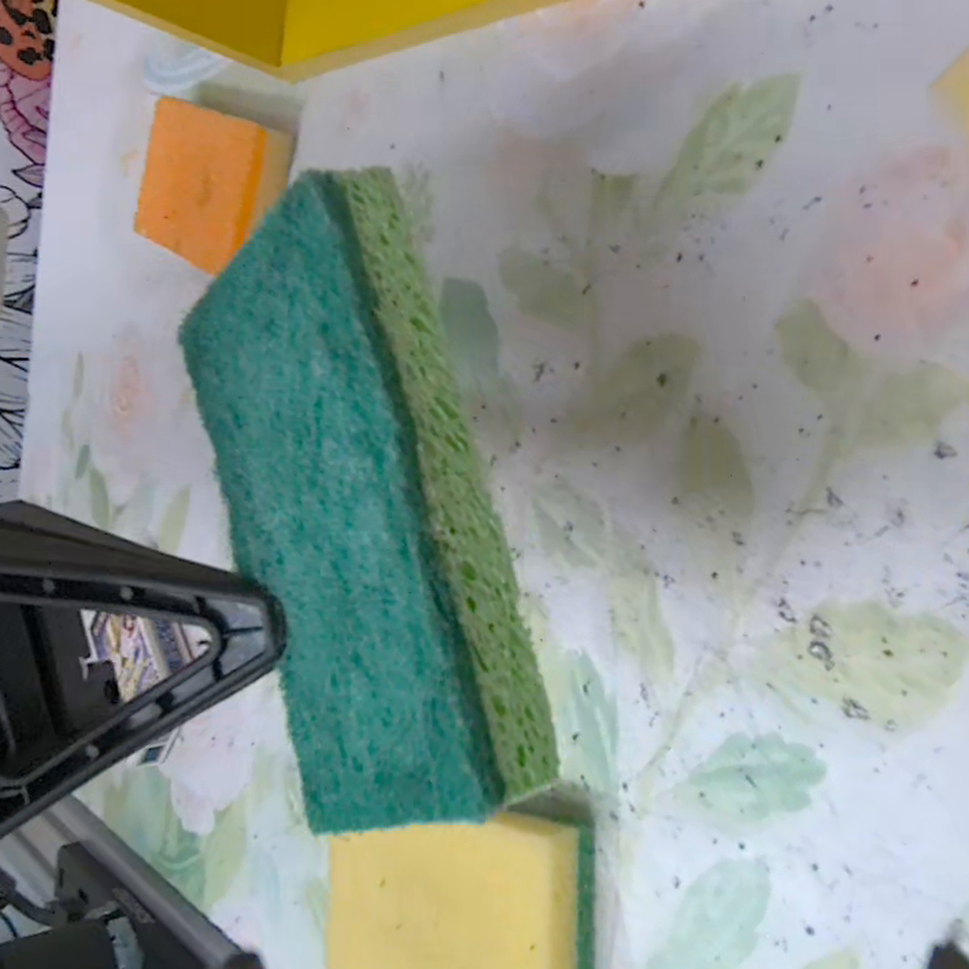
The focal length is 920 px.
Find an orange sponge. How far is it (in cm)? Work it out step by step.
Location: (219, 162)
Edge pixels: (185, 257), (230, 116)
Span in the image = √((230 - 185)² + (257 - 116)²) = 148 px
True span ≈ 6.7 cm
Depth = focal length × true span / span in the image = 920 × 6.7 / 148 = 41.6 cm
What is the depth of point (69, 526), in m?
0.218
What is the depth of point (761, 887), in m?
0.240
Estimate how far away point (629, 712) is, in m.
0.273
